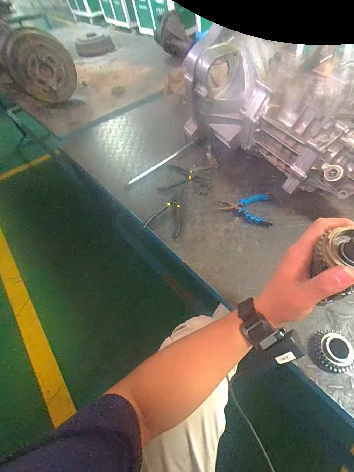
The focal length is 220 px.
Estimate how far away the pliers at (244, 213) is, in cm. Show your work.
Edge pixels: (217, 203), (269, 196)
Actual span across the line of sight ≈ 13.5 cm
Span in the image = √((269 − 217)² + (203 − 196)²) = 52 px
Distance from the camera = focal length × actual span / span in the image = 220 × 13.5 / 52 = 57.1 cm
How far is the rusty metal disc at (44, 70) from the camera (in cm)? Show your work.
Edge pixels: (40, 29), (41, 102)
Actual span across the line of sight ≈ 28.1 cm
Span in the image = √((41 − 40)² + (102 − 29)²) = 73 px
Distance from the camera = focal length × actual span / span in the image = 220 × 28.1 / 73 = 84.7 cm
